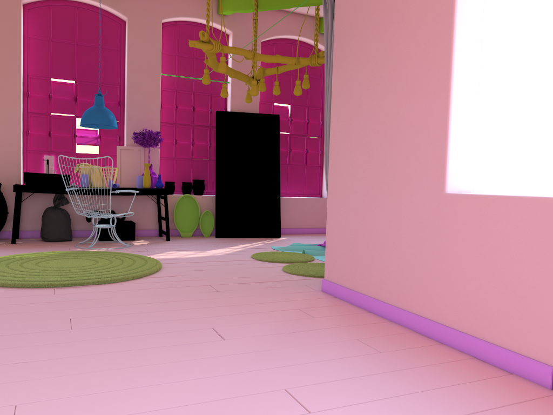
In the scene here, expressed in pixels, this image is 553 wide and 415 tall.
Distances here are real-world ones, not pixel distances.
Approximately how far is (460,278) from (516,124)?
122 centimetres

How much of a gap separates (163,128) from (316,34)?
11.7 ft

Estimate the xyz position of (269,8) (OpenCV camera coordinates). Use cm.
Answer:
(-10, -271, 634)

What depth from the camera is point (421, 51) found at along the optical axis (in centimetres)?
316

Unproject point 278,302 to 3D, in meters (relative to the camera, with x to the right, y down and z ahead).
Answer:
(0.02, 0.72, 3.84)

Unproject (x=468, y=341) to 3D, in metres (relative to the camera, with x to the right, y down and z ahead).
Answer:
(1.11, 0.74, 2.77)

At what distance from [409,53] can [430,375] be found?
6.86ft

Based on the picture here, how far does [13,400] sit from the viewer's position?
2.02m

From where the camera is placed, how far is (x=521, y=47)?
3.26 metres

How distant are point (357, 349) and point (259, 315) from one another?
891mm

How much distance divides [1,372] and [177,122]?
21.3 feet

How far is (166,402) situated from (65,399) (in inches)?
17.0

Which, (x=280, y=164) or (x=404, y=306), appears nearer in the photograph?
(x=404, y=306)

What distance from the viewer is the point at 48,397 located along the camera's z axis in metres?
2.05

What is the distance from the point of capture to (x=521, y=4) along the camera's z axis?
3226mm

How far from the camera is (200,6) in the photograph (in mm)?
8151

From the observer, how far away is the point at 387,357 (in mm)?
2678

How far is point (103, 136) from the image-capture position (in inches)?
309

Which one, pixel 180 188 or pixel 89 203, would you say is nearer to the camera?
pixel 89 203

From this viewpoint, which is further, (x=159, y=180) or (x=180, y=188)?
(x=180, y=188)

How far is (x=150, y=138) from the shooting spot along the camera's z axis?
7529mm

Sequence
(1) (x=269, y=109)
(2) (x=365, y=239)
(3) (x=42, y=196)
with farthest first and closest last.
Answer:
(1) (x=269, y=109)
(3) (x=42, y=196)
(2) (x=365, y=239)

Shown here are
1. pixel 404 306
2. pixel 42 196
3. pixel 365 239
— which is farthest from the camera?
pixel 42 196
